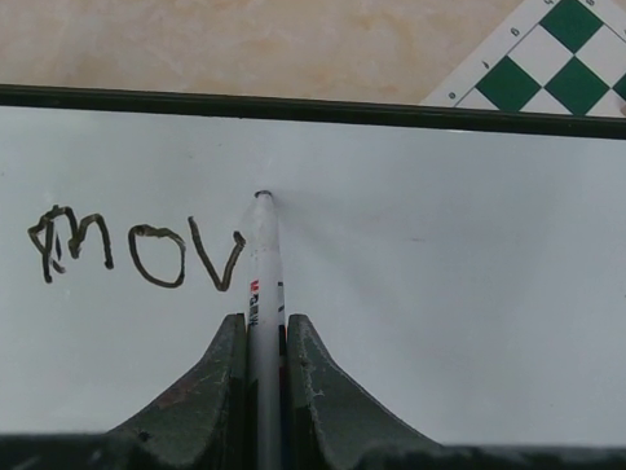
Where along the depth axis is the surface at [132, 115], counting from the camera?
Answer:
169 millimetres
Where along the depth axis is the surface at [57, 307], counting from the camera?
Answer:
214 millimetres
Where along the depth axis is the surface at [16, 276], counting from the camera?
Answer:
206 millimetres
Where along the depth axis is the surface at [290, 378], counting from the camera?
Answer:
95 millimetres
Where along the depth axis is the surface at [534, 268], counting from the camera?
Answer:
202 millimetres
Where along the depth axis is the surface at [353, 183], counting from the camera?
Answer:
182 millimetres
